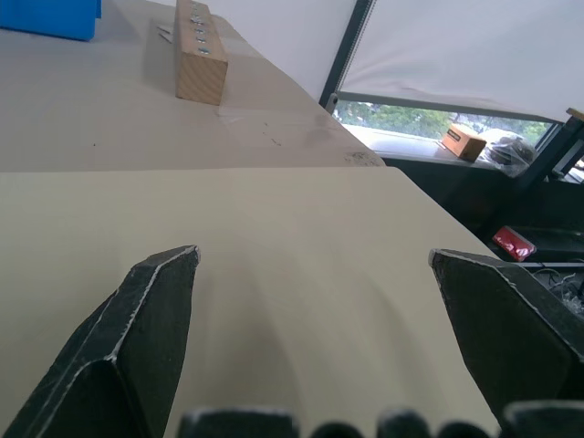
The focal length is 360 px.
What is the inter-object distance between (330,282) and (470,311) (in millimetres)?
76

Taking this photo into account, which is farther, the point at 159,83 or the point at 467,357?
the point at 159,83

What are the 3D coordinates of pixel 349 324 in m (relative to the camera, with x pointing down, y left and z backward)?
(0.041, -0.024, -0.140)

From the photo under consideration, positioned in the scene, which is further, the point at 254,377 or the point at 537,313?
the point at 254,377

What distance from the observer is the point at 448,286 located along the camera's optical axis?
0.093 m

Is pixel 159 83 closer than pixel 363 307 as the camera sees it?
No

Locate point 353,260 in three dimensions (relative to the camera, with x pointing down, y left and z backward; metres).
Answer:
(0.020, -0.031, -0.173)

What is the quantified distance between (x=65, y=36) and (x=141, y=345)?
323 millimetres

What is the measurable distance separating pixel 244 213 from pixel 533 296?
0.131m

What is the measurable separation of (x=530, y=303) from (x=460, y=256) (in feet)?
0.077

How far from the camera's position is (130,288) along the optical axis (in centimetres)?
6.9

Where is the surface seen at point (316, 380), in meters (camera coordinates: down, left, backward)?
(0.052, -0.009, -0.116)

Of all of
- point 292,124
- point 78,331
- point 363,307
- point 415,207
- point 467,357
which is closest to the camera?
point 78,331

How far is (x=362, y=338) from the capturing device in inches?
5.34

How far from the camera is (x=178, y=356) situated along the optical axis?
0.263 ft

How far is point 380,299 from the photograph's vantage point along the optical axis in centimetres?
15.5

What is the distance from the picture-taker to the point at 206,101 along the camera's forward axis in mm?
281

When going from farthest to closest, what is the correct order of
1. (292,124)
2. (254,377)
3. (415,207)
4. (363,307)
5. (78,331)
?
1. (292,124)
2. (415,207)
3. (363,307)
4. (254,377)
5. (78,331)

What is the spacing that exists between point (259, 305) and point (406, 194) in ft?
0.543

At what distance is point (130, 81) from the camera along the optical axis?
0.274 metres

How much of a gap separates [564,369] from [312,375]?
0.243ft

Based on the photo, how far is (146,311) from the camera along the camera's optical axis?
0.066 meters

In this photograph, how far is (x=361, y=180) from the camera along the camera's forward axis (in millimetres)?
256
